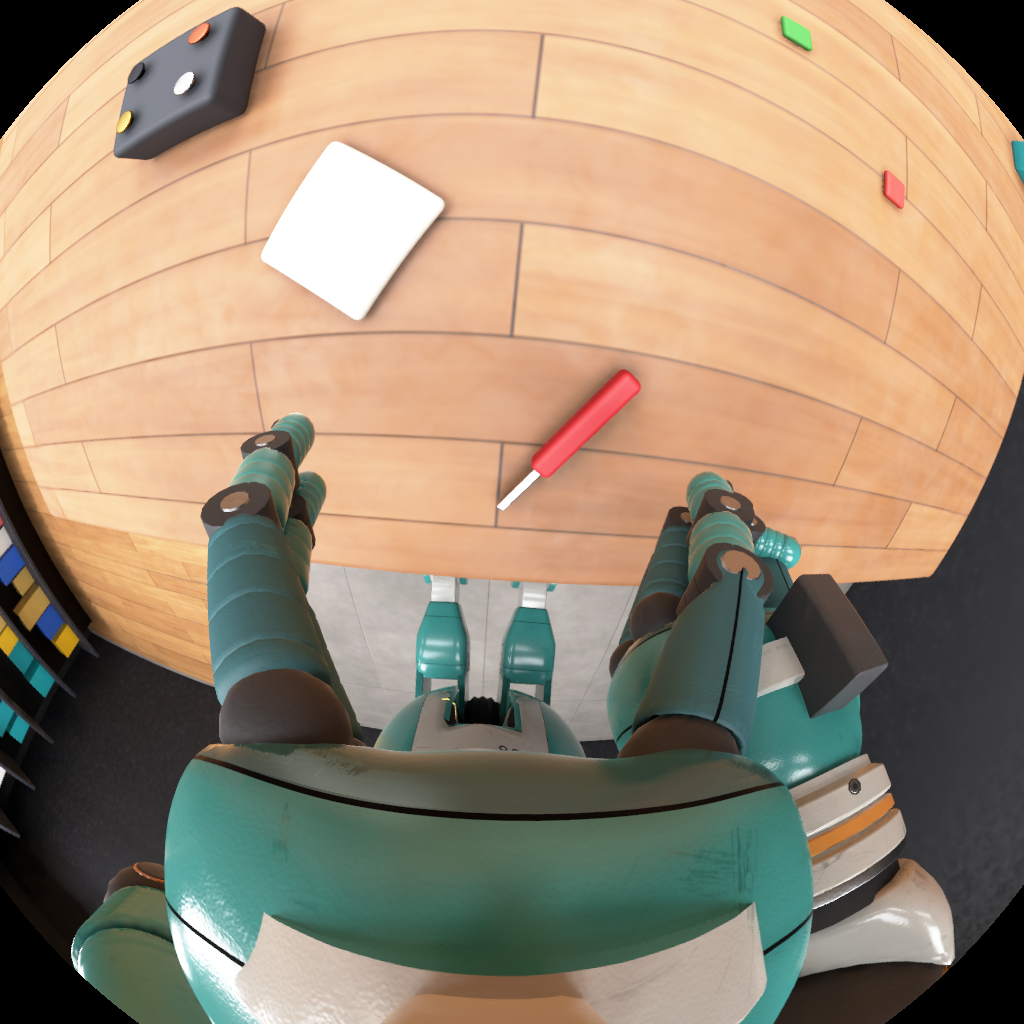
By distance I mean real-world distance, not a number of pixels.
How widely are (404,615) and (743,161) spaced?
174.5cm

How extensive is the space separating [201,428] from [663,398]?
402 mm

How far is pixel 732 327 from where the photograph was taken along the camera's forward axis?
22.6cm

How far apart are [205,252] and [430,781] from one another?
0.359 m

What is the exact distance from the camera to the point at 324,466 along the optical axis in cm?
29.4

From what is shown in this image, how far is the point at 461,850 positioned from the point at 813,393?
0.374 m

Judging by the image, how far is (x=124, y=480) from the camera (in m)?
0.293

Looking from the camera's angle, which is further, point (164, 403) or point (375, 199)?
point (164, 403)

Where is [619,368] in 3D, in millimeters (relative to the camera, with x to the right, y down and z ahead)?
(76, -102, 250)

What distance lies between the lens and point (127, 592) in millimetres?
1667

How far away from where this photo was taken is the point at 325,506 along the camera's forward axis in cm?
31.7

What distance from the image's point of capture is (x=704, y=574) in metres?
0.080

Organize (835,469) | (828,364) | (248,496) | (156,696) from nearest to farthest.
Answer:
(248,496) < (828,364) < (835,469) < (156,696)

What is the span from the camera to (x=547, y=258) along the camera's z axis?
20.8cm

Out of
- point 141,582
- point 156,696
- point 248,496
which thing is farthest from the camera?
point 156,696

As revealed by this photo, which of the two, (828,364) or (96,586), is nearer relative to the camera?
(828,364)

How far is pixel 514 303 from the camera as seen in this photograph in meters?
0.226

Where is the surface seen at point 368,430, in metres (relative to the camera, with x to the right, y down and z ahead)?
(-0.111, -0.063, 0.277)

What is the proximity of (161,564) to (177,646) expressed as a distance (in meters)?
1.063

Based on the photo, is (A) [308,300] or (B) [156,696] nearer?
(A) [308,300]

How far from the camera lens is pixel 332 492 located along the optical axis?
30.8cm

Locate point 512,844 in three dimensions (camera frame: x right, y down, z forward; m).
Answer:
(0.000, 0.027, 0.022)

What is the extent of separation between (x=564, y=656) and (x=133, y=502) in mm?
1803
